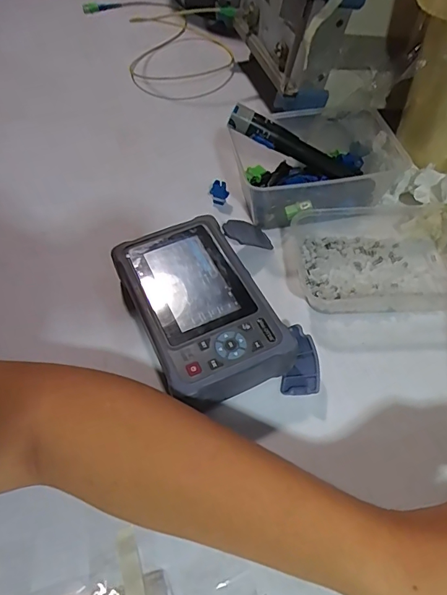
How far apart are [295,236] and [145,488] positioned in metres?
0.308

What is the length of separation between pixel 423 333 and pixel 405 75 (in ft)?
0.907

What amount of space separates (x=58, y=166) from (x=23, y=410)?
0.594 meters

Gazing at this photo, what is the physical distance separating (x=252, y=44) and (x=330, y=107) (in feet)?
0.631

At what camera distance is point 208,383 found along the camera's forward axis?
0.327 metres

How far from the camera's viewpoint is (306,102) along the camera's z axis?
0.496 m

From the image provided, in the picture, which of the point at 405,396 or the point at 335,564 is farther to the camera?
the point at 405,396

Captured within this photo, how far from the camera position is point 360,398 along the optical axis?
0.366m

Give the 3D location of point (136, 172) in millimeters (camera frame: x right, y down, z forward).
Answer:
(-161, -232, 802)

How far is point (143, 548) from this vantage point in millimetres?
303

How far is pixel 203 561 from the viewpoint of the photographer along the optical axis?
0.980ft

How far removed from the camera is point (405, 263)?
445 mm

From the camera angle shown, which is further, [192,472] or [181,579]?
[181,579]

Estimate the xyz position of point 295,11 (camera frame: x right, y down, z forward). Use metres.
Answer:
(0.087, -0.344, 0.518)

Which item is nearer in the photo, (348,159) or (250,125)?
(250,125)

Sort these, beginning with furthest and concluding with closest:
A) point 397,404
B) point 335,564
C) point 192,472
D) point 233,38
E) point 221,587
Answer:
point 233,38
point 397,404
point 221,587
point 192,472
point 335,564

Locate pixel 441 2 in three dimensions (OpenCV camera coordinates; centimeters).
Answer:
(19.6, -26.7, 39.0)

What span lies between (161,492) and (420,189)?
0.410 meters

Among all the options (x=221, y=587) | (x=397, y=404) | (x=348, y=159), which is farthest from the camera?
(x=348, y=159)

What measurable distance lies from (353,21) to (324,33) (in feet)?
0.100

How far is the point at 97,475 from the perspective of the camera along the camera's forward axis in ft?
0.850

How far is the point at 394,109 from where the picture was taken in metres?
0.549

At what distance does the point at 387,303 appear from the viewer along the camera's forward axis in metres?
0.415
